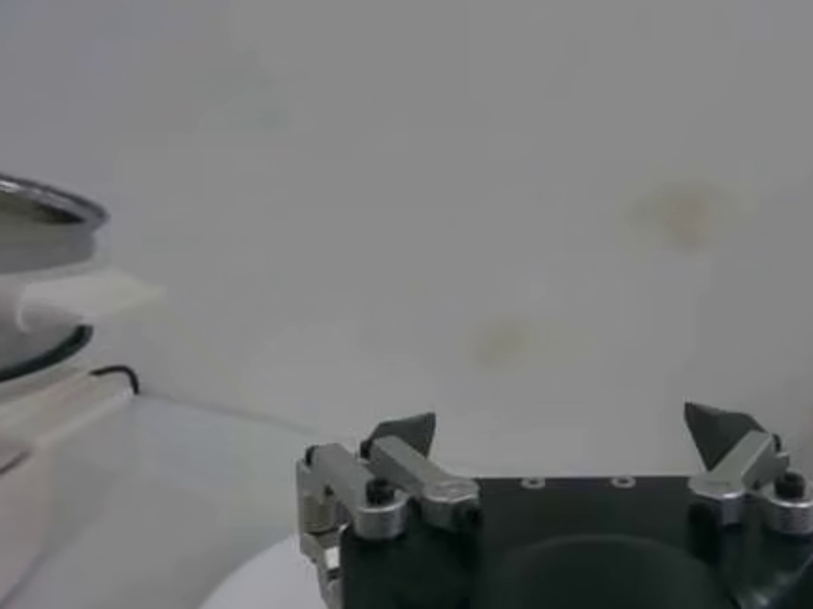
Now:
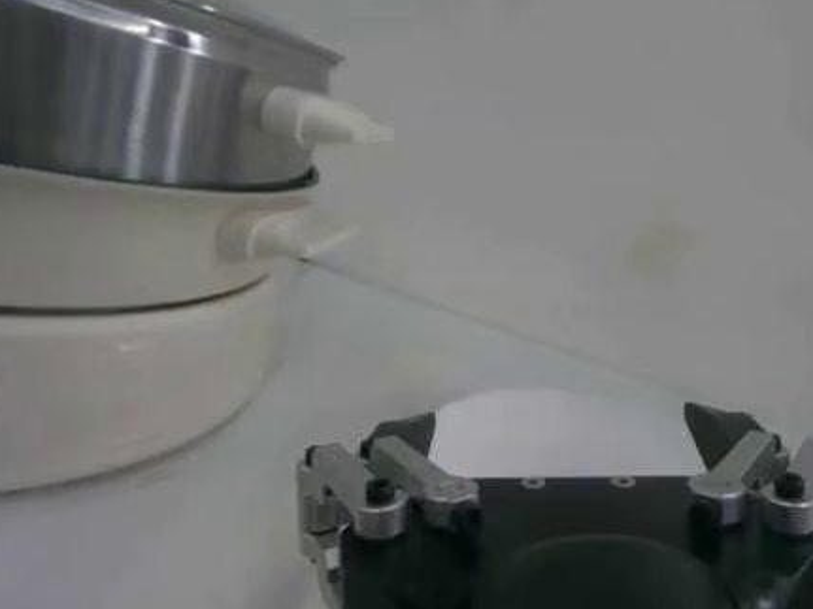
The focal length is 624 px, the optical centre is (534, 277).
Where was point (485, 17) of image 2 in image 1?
[308, 136]
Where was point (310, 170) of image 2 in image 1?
[76, 334]
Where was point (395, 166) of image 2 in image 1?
[226, 287]
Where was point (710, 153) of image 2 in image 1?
[538, 250]
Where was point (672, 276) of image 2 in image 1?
[516, 370]
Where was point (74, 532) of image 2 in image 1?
out of view
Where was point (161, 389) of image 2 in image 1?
out of view
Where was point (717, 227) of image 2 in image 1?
[554, 319]
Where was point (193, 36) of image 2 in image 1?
out of view
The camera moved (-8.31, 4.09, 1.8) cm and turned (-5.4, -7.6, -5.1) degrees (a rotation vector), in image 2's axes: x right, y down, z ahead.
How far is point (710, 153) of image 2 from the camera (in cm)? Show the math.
Same point in image 1: (538, 250)
Lens distortion: small
Corrected for the turn = (538, 250) rotated by (5.4, 7.6, 5.1) degrees = (627, 194)
Shift in x = 627 - 710 = -83 px
Pixels from centre = 627 - 534 = 93 px
Depth = (focal length * move right - pixels from centre * move ahead) / shift = (624 * (-8.31) - 93 * 1.8) / (-83) = (-5185.44 - 167.4) / (-83) = -5352.84 / (-83) = 64.5 cm
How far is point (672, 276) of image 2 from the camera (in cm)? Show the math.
Same point in image 1: (516, 370)
Lens distortion: small
Corrected for the turn = (516, 370) rotated by (5.4, 7.6, 5.1) degrees = (593, 313)
Shift in x = 593 - 672 = -79 px
Pixels from centre = 593 - 534 = 59 px
Depth = (focal length * move right - pixels from centre * move ahead) / shift = (624 * (-8.31) - 59 * 1.8) / (-79) = (-5185.44 - 106.2) / (-79) = -5291.64 / (-79) = 67.0 cm
